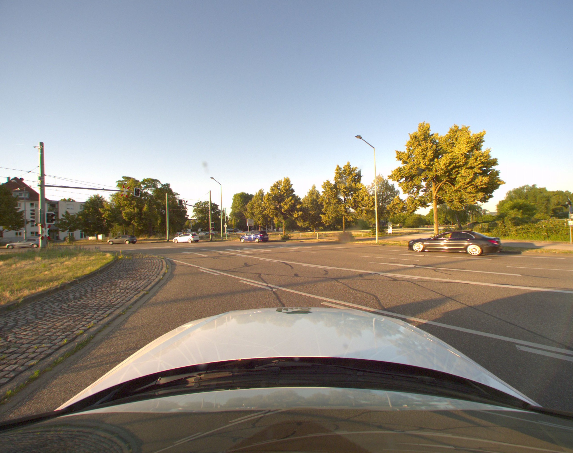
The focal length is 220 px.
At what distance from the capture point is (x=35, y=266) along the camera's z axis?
894 cm

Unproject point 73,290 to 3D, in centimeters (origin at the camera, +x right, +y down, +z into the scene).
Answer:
(-529, 157, 548)

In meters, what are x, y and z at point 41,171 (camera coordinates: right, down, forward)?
(-19.34, -4.26, 17.41)

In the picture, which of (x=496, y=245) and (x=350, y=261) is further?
(x=496, y=245)

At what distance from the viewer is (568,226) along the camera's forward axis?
18.6m

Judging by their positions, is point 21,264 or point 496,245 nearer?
point 21,264

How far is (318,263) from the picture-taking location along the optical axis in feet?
32.2

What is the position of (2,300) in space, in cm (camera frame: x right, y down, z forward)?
(-564, 145, 442)

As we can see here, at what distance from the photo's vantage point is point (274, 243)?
25467 millimetres

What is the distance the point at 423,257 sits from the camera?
11.1 metres

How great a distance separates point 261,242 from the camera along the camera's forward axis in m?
28.2

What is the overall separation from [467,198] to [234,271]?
692 inches

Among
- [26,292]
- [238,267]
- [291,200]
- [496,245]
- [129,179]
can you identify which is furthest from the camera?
[129,179]

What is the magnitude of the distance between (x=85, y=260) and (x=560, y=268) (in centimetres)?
1983

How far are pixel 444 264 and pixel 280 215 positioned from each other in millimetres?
25861

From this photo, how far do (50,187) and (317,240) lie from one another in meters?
25.6

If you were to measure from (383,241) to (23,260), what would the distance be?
2637 centimetres

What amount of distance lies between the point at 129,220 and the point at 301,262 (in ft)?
144

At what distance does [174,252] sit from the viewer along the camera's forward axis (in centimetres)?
1645

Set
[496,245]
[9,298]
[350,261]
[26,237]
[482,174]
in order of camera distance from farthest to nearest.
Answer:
[26,237], [482,174], [496,245], [350,261], [9,298]

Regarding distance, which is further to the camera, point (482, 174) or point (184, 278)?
point (482, 174)

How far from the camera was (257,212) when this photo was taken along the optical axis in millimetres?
43355

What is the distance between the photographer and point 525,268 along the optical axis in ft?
25.9
